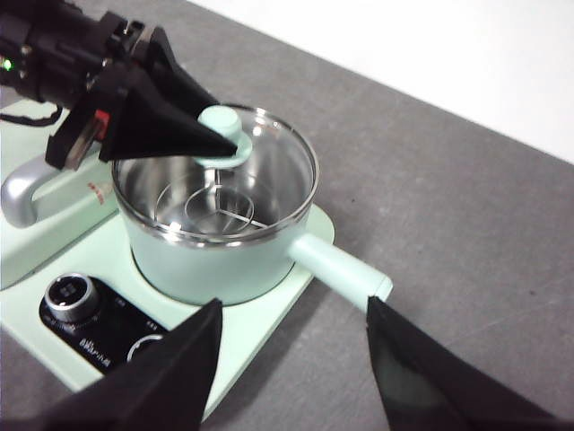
The shiny handle at [355, 280] — real length, in metres? Answer in JSON. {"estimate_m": 0.078}
I need the width of the shiny handle at [355, 280]. I need it in metres. Answer in JSON. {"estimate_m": 0.028}
What's the z-distance of the shiny handle at [355, 280] from the camera, in metres? Answer in JSON. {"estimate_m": 0.292}
